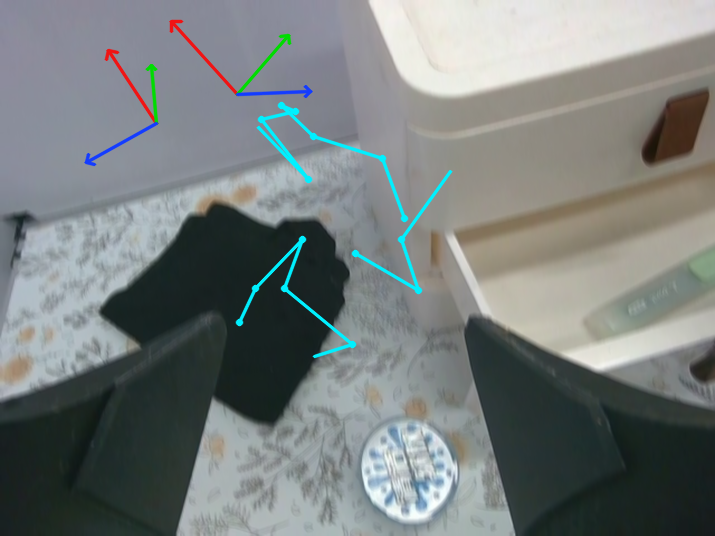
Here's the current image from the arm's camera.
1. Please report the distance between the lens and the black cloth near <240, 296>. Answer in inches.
16.4 in
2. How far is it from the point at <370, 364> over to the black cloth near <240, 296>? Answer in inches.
5.5 in
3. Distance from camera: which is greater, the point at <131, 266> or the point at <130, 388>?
the point at <131, 266>
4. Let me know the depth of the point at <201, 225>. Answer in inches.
18.7 in
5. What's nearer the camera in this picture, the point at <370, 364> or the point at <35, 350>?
the point at <370, 364>
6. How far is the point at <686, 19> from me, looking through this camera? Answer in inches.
7.3 in
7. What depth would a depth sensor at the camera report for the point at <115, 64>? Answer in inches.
16.9 in
